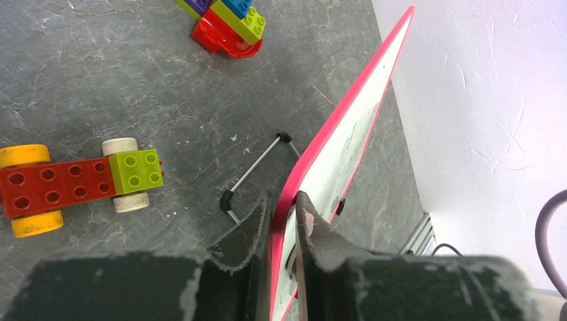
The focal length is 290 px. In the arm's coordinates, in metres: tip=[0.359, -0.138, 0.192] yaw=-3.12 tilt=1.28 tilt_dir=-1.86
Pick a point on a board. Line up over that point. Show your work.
Board: pixel (319, 160)
Going straight down, the gripper lands at: (147, 217)
Gap right in the image ≈ 0.013 m
Gap up in the image ≈ 0.020 m
Image right, in the arm's axes = (cos(yaw), sin(yaw)) = (cos(-3.12), sin(-3.12)) = (-1.000, -0.022)
Image up, in the arm's axes = (-sin(yaw), cos(yaw)) = (0.022, -1.000)
Move = gap right × image right + gap up × image up = 0.013 × (-1.000, -0.022) + 0.020 × (0.022, -1.000) = (-0.013, -0.020) m
Goal = tip + move = (0.359, -0.138) + (-0.013, -0.020) = (0.346, -0.158) m
Length of the move = √((-0.013)² + (-0.020)²) = 0.024 m
Lined up before the move (within 0.02 m)? 0.024 ≥ 0.02, so no
